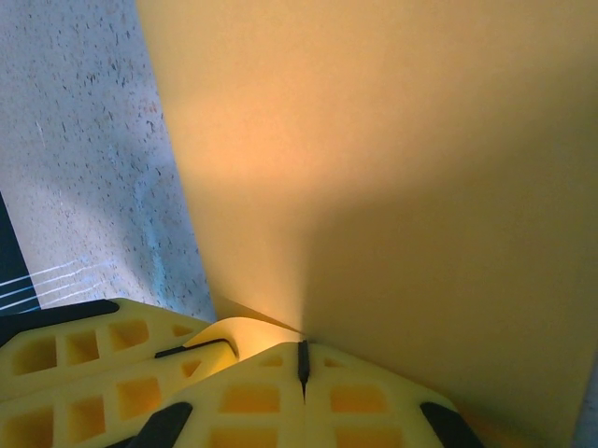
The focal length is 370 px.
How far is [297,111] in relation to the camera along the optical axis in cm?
7.1

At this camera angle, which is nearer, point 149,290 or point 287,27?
point 287,27

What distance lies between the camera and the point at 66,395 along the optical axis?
8.9cm

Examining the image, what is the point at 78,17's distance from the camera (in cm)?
13.9

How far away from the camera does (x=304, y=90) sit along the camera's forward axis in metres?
0.069

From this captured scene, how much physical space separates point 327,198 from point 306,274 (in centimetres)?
2.0

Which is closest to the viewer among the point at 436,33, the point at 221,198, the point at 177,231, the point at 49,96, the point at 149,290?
the point at 436,33

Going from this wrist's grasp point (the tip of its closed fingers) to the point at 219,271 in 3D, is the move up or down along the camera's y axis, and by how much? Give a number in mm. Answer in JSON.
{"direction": "up", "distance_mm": 21}

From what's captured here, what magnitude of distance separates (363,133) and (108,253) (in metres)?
0.182

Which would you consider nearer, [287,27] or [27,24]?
[287,27]

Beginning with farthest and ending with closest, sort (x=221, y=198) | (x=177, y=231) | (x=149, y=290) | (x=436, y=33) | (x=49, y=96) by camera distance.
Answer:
1. (x=49, y=96)
2. (x=149, y=290)
3. (x=177, y=231)
4. (x=221, y=198)
5. (x=436, y=33)

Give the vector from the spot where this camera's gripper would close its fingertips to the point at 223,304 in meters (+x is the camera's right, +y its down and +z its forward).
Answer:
(-0.026, -0.010, 0.025)

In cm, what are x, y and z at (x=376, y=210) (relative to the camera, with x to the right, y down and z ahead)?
(1.4, -0.3, 6.6)

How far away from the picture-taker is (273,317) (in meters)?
0.100

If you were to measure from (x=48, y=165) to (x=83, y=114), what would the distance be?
10.7 centimetres

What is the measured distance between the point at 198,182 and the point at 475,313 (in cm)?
8.0

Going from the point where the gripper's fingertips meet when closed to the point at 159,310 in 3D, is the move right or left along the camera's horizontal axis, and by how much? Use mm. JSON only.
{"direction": "left", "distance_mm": 46}

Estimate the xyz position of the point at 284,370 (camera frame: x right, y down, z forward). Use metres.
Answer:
(-0.003, 0.029, 0.074)

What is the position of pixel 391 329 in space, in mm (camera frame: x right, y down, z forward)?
(18, 20, 71)

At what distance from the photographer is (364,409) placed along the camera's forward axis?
0.228 feet

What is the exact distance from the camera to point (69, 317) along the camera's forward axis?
0.106 m

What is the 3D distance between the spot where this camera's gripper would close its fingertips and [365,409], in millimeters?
26

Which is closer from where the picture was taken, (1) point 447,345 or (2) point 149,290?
(1) point 447,345

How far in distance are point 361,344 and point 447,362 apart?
19 mm

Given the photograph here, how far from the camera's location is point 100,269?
0.223m

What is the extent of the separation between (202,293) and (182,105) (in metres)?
0.064

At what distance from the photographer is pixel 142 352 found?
103 mm
